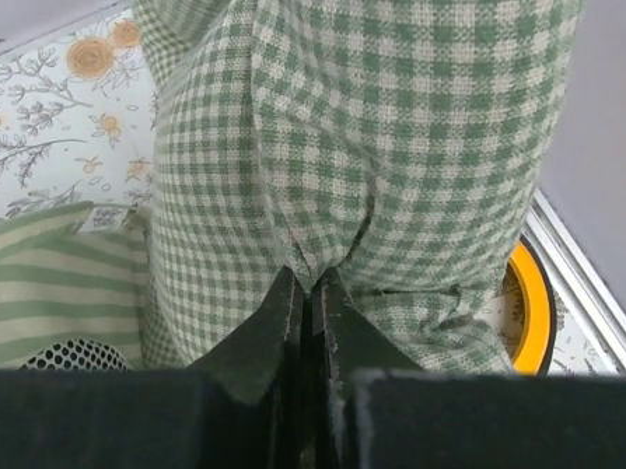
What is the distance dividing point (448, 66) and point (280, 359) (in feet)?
0.264

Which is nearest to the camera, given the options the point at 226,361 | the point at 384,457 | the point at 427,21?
the point at 384,457

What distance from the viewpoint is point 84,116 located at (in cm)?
46.8

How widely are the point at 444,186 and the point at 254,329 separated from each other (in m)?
0.071

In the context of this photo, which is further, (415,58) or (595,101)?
(595,101)

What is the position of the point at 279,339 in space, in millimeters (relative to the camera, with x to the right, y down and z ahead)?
(-6, 17, 92)

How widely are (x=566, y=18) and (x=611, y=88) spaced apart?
1.015 feet

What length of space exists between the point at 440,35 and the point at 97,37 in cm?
44.6

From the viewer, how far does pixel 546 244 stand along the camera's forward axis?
493 mm

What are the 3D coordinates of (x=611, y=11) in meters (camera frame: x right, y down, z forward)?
(0.200, -0.150, 0.358)

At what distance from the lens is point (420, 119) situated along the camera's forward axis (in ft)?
0.438

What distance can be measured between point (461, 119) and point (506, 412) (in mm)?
110

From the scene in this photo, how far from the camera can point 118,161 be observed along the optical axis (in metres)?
0.463

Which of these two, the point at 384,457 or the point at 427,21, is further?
the point at 427,21

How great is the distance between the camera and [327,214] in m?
0.150

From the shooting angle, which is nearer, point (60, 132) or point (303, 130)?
point (303, 130)

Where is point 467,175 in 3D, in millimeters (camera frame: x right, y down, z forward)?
(40, -15, 142)

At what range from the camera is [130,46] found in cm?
48.5

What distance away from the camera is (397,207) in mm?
147

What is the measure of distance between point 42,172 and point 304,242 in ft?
1.246

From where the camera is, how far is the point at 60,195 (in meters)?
0.452

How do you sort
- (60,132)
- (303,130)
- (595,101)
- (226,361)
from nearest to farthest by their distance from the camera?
(226,361), (303,130), (595,101), (60,132)

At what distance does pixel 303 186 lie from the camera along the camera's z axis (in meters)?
0.148
